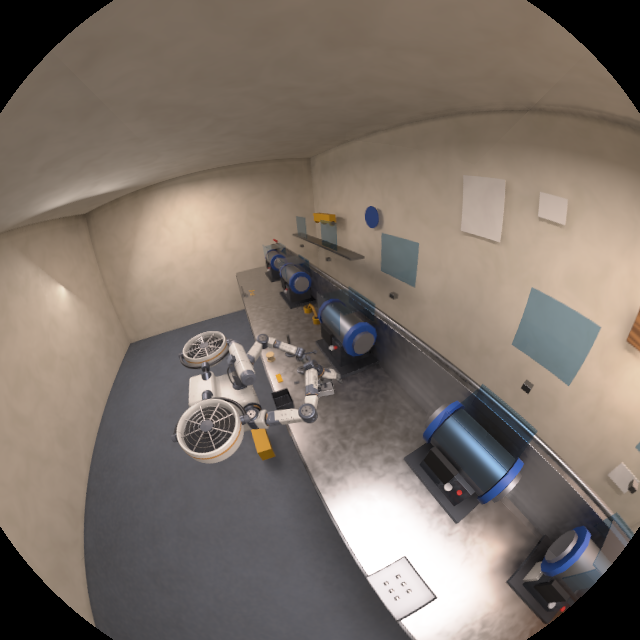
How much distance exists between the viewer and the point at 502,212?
47.21 inches

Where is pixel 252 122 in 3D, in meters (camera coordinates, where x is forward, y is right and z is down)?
(1.511, -0.628, -1.836)

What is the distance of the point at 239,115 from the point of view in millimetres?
1281

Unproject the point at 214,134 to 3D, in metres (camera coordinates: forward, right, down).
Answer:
(1.585, -1.050, -1.846)

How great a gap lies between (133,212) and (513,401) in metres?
6.066

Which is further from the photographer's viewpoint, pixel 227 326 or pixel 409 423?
pixel 227 326

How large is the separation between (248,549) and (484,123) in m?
3.919

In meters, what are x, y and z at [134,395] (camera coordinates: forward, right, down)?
(2.642, -2.915, 1.186)

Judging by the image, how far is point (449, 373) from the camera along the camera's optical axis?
1063 mm

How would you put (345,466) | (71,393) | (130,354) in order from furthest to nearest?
(130,354), (71,393), (345,466)

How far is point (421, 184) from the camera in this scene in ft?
6.176

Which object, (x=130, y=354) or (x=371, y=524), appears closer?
(x=371, y=524)

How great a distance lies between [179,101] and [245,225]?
3345mm

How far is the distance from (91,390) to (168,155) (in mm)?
3475

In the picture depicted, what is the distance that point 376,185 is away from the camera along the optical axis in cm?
250.4

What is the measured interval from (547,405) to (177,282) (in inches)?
223.49

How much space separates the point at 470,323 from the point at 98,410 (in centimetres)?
504.9

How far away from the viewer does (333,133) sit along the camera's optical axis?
7.176 feet

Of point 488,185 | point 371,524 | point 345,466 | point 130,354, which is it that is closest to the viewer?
point 371,524

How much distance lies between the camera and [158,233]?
3.340 meters

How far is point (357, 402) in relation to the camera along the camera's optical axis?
145.5cm

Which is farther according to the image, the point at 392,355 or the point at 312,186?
the point at 312,186

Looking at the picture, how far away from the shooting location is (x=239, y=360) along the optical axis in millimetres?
1008
